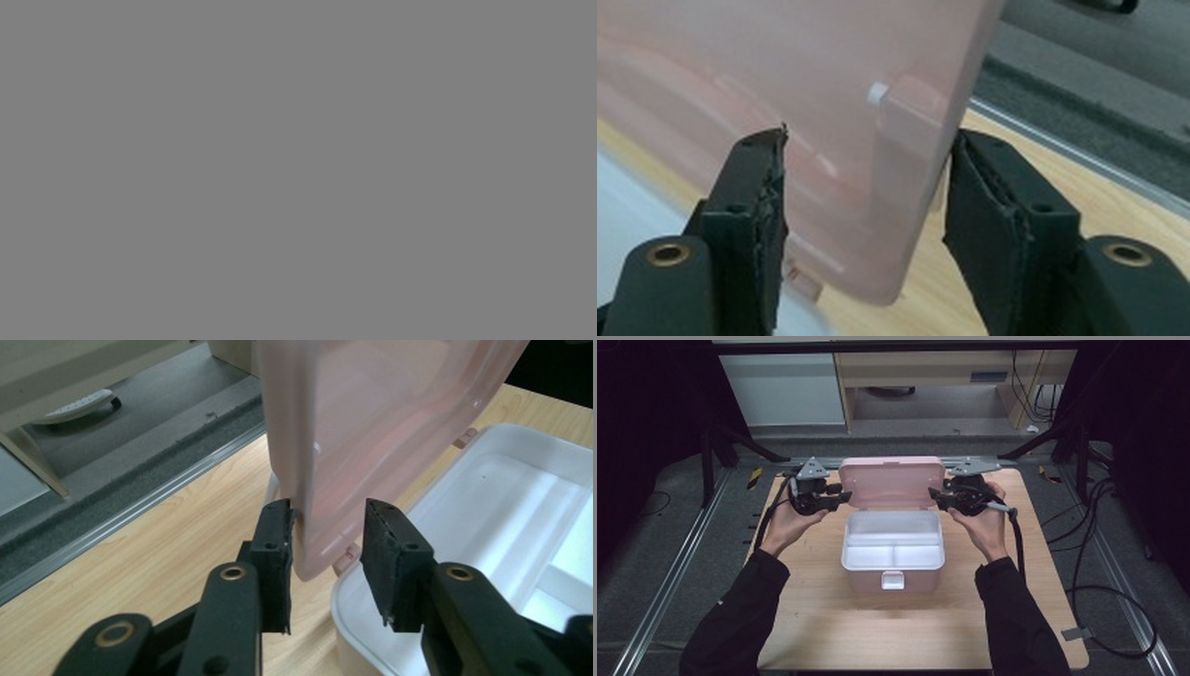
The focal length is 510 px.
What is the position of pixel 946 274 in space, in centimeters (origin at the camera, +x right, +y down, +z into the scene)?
(3.3, 6.9, 34.3)

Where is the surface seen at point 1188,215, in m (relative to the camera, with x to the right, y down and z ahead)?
(0.648, 0.103, 1.228)

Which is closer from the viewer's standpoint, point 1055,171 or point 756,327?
point 756,327

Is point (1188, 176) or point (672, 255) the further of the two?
point (1188, 176)

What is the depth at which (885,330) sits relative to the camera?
0.311 metres

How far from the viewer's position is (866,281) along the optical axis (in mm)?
170

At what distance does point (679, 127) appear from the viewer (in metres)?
0.195

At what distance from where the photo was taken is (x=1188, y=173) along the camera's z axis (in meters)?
1.317

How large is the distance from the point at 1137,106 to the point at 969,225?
4.969ft

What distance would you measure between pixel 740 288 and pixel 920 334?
0.836 ft

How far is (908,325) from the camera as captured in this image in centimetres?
31.5

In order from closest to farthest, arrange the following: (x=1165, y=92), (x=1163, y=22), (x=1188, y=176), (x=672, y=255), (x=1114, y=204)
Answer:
(x=672, y=255), (x=1114, y=204), (x=1188, y=176), (x=1165, y=92), (x=1163, y=22)

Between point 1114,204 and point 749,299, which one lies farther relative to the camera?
point 1114,204

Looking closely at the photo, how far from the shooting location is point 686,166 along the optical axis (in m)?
0.199

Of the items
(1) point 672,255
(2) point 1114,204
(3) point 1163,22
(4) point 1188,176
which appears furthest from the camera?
(3) point 1163,22

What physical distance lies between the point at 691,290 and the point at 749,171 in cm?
2.9

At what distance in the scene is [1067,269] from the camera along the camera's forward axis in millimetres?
78

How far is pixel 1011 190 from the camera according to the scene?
0.083 m

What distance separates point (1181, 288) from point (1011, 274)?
0.022 metres

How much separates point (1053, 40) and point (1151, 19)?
40.6 centimetres

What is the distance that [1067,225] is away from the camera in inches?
3.01

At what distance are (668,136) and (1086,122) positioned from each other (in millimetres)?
1326

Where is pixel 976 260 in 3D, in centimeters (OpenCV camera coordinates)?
(1.4, 1.6, 9.4)
